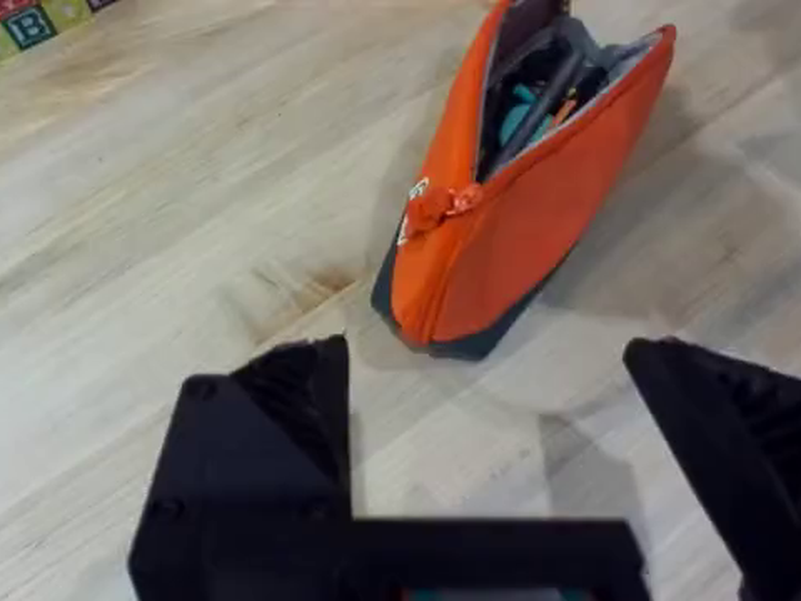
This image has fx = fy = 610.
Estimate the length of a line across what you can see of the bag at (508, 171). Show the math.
Real size ≈ 10.3 cm
Opposite edges: (431, 140), (598, 208)
Size in the image = sqrt((598 - 431)^2 + (208 - 140)^2) = 180 px
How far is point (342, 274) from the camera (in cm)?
37.6
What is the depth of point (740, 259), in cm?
37.1
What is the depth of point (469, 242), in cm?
29.2
